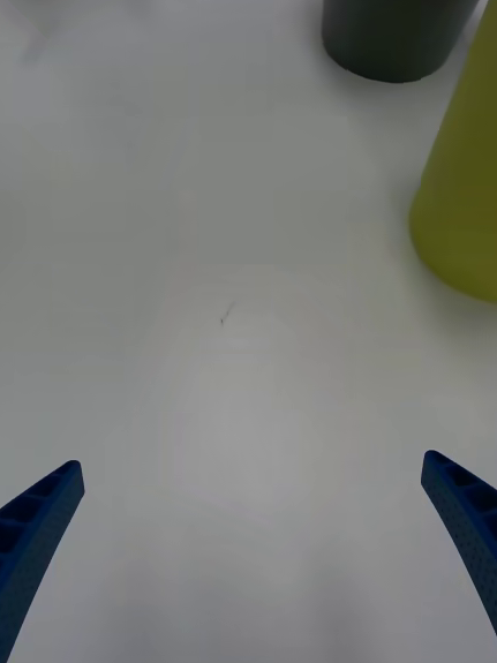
Operator: Ranking the green bin seen at 487,200 and the point at 467,268 by distance from the camera, which comes out farther?
Robot: point at 467,268
Operator: Can you estimate how far the point at 467,268 is from the green bin seen at 487,200? I need it in inches. Just the number.
Robot: 2.8
Operator: From the point at 475,140, how far is the point at 141,413? I need it in inches. Just the number.
Robot: 11.7
